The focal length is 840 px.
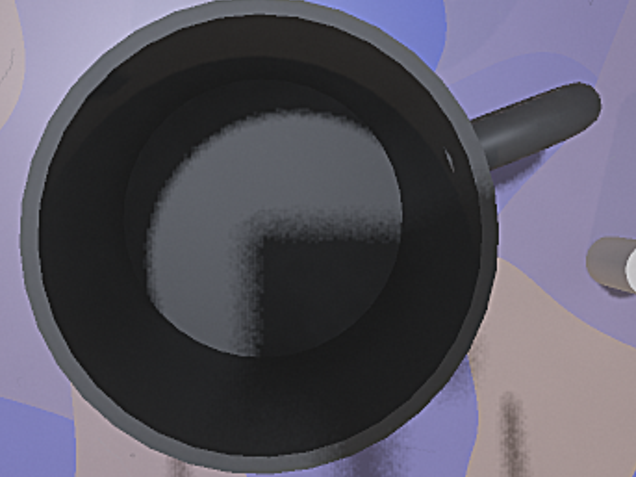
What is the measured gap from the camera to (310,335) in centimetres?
23.4

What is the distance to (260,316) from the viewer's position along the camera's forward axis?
233mm

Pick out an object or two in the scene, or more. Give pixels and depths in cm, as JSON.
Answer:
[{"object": "mug", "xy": [269, 231], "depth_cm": 23.2}, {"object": "cap", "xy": [633, 266], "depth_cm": 21.5}]

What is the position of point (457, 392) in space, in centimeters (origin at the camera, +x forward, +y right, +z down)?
(24.2, 4.0, 4.4)

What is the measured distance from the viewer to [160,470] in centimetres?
23.8

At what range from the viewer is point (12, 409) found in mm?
234

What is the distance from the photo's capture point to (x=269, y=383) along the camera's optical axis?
0.665 ft

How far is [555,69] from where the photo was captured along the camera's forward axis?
23.8 cm

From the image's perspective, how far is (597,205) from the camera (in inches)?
9.49

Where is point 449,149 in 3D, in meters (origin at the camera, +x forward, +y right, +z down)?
(0.157, 0.025, -0.017)

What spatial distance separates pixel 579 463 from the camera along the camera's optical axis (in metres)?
0.245
